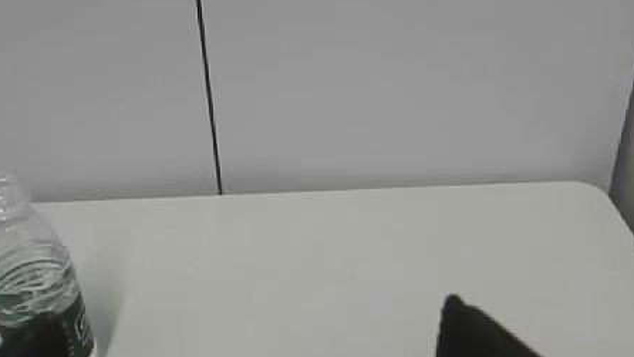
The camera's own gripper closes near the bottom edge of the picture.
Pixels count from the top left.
> If the end effector travels 10 cm straight along where it's pointed, does it stop short of the bottle?
Yes
> does the gripper need to shift right to line up with the bottle
No
